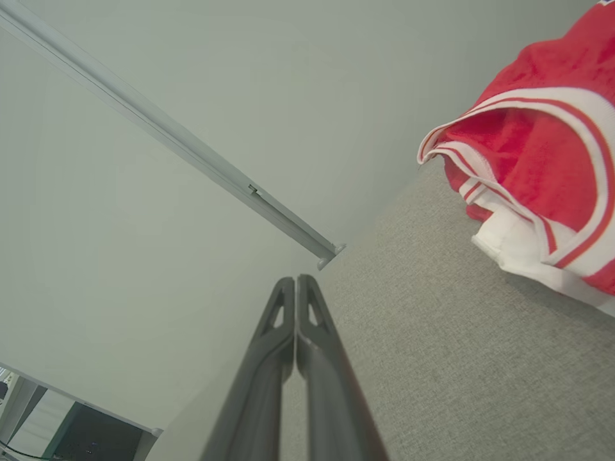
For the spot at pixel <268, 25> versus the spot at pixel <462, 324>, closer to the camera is the spot at pixel <462, 324>.
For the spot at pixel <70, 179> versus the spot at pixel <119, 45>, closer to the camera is the spot at pixel <119, 45>.
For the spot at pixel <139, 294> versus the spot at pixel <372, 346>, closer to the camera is the spot at pixel <372, 346>.
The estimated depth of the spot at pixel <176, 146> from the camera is 71 cm.
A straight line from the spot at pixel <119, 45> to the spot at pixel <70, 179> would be 34 cm long.
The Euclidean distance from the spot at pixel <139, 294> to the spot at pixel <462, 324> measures 89 cm.
